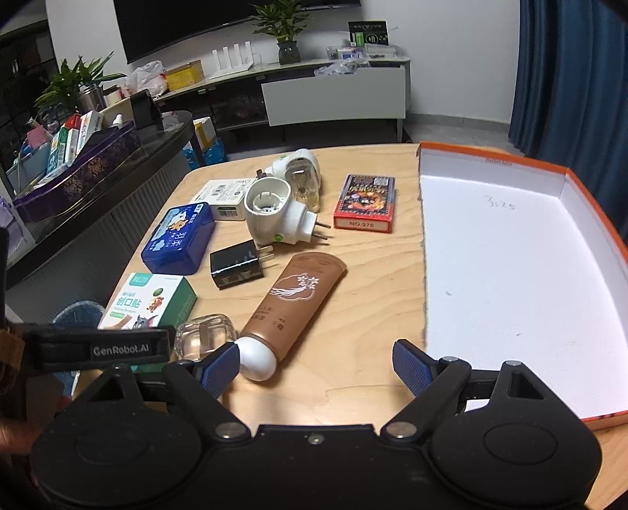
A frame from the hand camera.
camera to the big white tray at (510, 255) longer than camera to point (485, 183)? no
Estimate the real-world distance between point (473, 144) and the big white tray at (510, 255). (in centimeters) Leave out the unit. 139.4
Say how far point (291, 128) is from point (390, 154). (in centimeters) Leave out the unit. 132.7
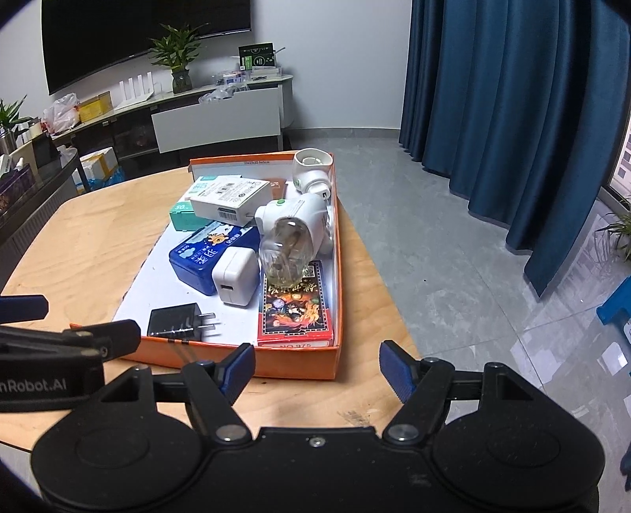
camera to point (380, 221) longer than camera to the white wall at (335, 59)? no
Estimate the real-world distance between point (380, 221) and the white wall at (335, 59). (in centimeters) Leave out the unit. 107.4
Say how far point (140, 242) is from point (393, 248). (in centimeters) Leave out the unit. 76.1
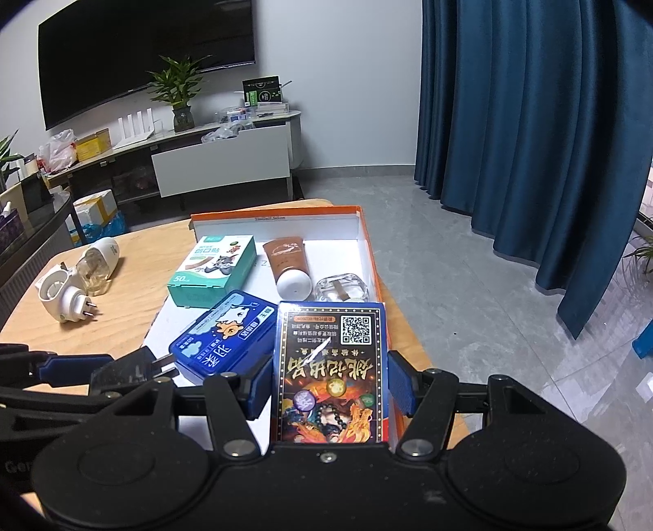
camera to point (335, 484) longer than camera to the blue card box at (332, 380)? no
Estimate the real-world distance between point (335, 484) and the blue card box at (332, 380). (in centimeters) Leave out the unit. 8.1
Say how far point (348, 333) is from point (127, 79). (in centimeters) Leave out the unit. 178.9
